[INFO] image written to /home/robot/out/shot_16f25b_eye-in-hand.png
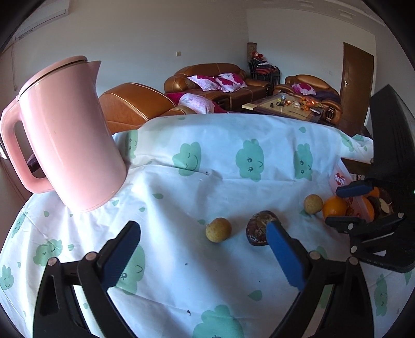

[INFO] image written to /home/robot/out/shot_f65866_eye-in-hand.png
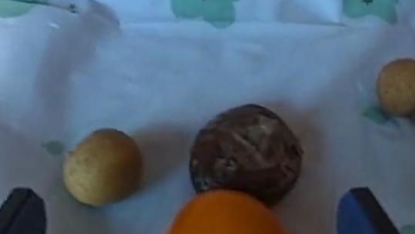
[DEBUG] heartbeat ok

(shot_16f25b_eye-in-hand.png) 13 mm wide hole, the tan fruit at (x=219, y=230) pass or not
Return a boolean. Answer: False
